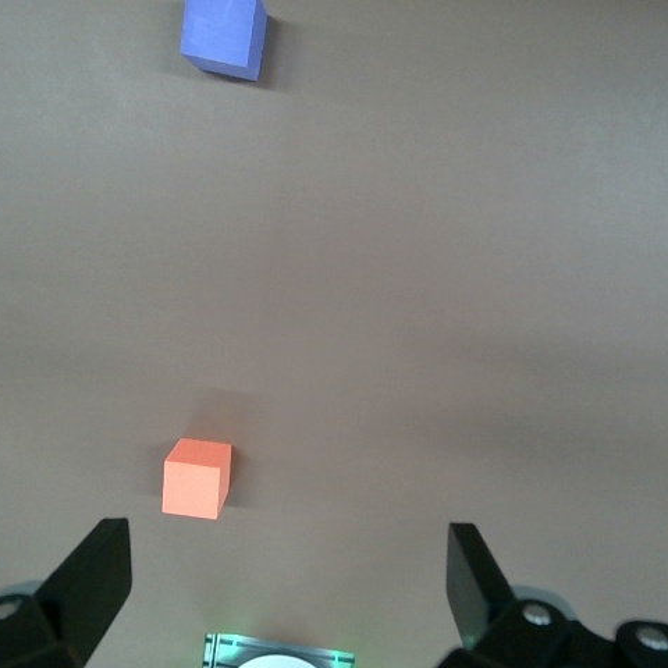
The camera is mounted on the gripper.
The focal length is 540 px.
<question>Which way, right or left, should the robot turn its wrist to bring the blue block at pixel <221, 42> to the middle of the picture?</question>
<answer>left</answer>
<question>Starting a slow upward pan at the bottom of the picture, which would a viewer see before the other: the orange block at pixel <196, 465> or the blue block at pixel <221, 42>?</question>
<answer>the orange block</answer>
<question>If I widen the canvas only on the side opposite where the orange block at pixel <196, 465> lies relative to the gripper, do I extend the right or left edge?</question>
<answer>right</answer>
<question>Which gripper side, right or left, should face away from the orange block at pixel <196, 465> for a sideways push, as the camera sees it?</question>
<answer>right</answer>
